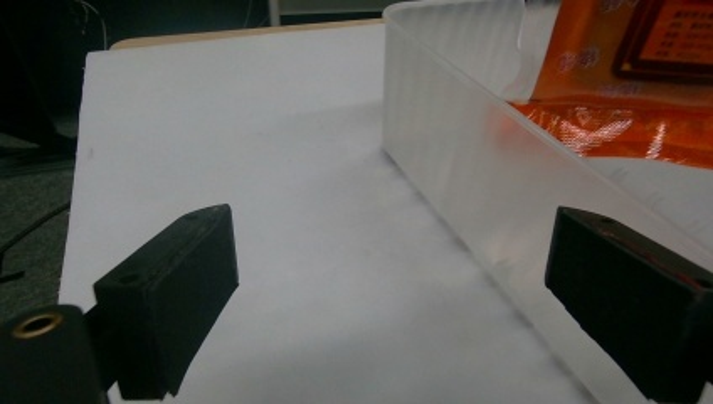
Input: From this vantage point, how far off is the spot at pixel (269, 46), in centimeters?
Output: 37.6cm
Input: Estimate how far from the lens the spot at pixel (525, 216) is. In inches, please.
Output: 6.0in
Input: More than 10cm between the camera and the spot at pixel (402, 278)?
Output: yes
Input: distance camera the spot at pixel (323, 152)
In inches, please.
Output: 10.3in
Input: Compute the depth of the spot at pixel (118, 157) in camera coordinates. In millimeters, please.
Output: 242mm
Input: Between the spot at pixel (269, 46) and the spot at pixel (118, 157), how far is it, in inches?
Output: 7.9in
